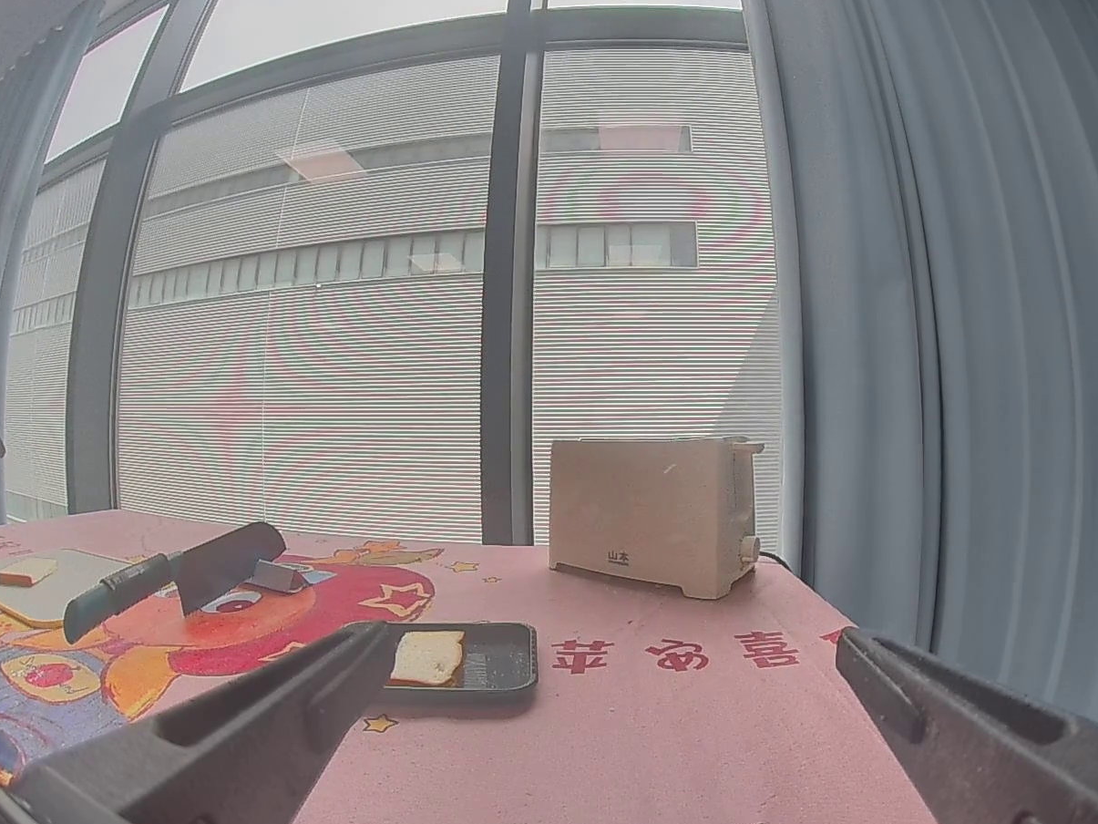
Give the true size of the toaster along its longest axis.
around 23.7cm
How wide should I open the fingers to get around the toaster?
around 15.1cm
distance from the plate to the toaster?
around 24.3cm
the depth at the toaster?
around 48.9cm
What is the depth value of the plate?
around 28.1cm
